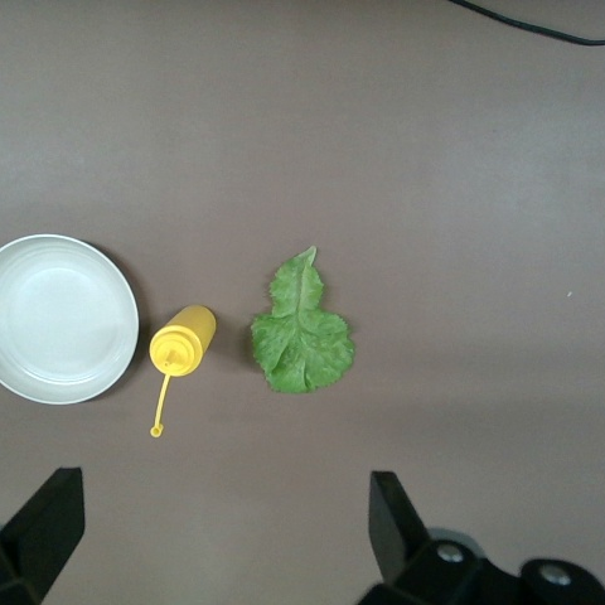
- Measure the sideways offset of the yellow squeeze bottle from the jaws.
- left 6.2 centimetres
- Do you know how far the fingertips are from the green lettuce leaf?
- about 40.6 centimetres
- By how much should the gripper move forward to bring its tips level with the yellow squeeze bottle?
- about 26.5 centimetres
